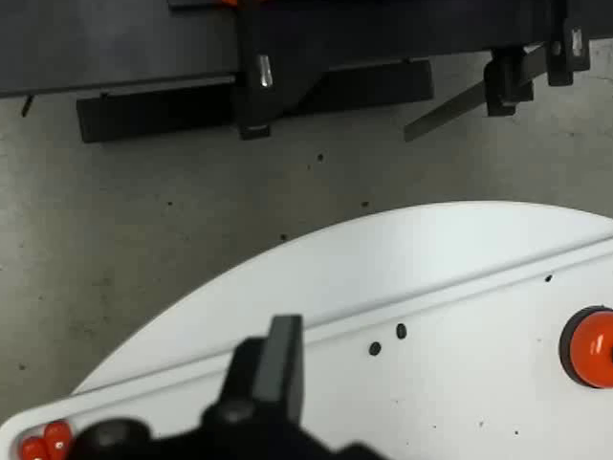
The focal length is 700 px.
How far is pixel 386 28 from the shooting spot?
0.46 m

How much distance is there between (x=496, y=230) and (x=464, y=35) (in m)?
0.18

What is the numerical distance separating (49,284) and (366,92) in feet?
2.25

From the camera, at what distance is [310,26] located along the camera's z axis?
0.45 m

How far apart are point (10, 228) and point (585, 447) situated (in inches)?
42.19

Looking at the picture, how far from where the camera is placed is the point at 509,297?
22.86 inches

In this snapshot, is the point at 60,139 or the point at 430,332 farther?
the point at 60,139

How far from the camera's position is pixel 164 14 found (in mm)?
442

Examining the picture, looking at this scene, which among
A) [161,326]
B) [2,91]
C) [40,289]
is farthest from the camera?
[40,289]

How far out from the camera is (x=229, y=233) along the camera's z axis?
1367 millimetres

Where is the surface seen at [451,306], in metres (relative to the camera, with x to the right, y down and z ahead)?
(0.121, 0.064, 0.573)

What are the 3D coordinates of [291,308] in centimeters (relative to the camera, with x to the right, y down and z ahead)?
(-1.2, 6.3, 56.0)

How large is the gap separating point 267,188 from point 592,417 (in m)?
0.88

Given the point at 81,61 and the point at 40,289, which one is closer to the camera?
the point at 81,61

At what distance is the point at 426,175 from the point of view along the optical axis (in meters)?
1.42

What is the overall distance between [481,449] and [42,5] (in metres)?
0.46

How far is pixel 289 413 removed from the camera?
12.2 cm

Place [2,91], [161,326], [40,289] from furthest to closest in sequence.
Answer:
[40,289] > [161,326] > [2,91]

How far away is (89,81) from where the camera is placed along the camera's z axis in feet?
1.44

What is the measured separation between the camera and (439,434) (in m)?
0.57

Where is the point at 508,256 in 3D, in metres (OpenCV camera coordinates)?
(0.173, 0.023, 0.588)

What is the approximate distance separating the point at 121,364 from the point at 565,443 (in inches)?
14.85

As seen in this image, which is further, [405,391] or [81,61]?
[405,391]
